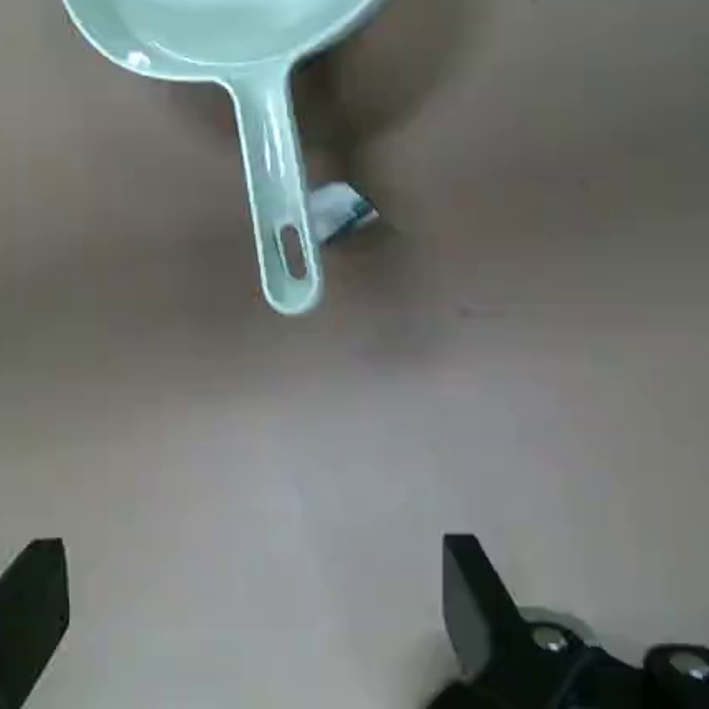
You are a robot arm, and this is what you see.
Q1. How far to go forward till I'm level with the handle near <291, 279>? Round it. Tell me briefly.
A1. The axial distance from the jaws to the handle near <291, 279> is 18 cm.

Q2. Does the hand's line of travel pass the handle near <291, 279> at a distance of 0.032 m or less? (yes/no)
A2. no

